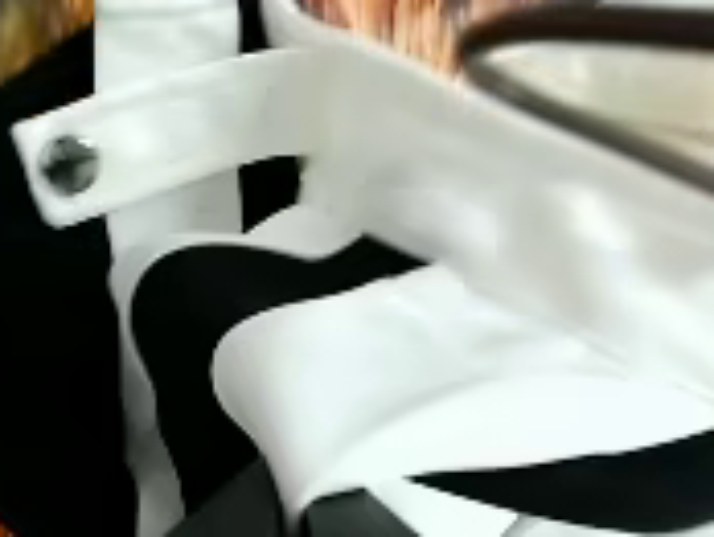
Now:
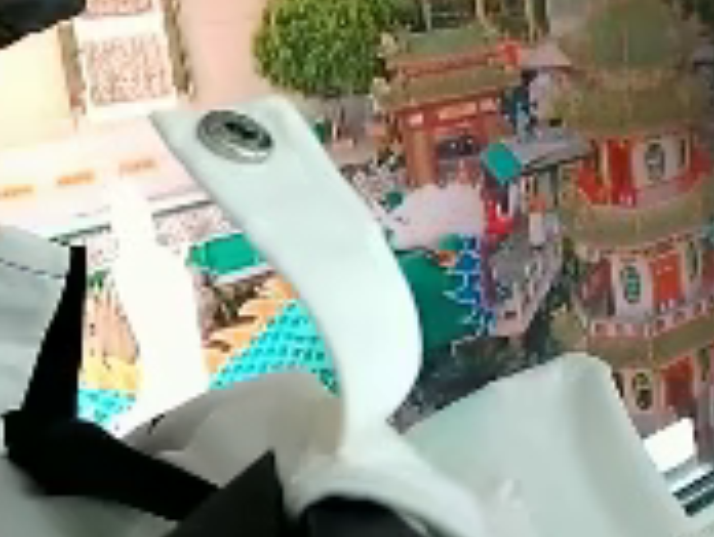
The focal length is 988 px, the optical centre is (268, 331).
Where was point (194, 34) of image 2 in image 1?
out of view
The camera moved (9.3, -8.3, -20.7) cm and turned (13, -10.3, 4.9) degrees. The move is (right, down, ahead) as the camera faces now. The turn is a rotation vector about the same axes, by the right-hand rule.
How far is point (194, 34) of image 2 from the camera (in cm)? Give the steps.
Same point in image 1: out of view, so can't triangulate
Depth: about 47.4 cm
